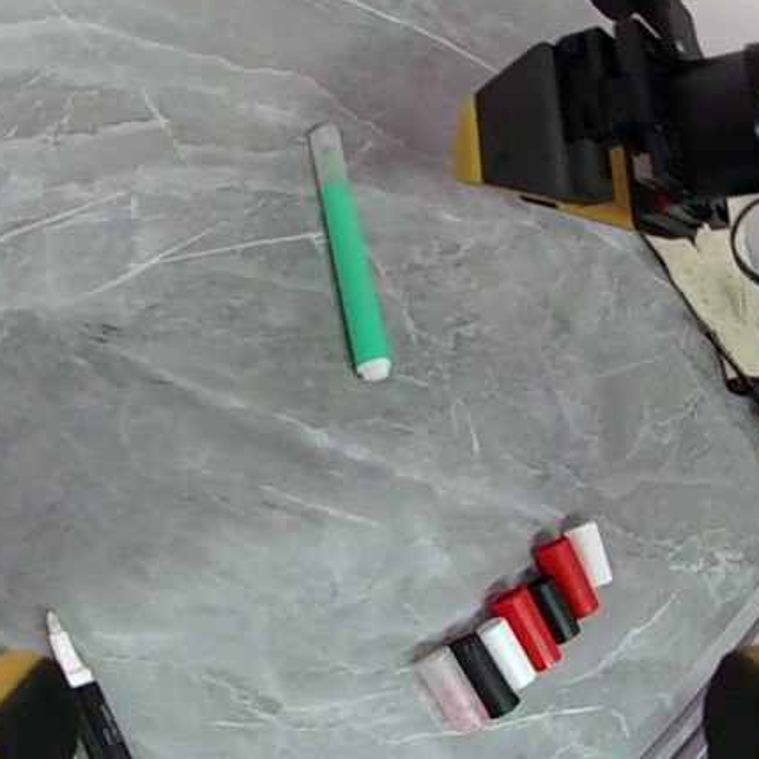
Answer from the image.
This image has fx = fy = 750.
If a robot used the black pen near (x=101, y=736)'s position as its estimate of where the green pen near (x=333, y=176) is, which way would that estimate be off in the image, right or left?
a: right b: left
b
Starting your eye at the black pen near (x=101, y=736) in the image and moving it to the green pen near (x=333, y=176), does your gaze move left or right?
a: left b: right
b
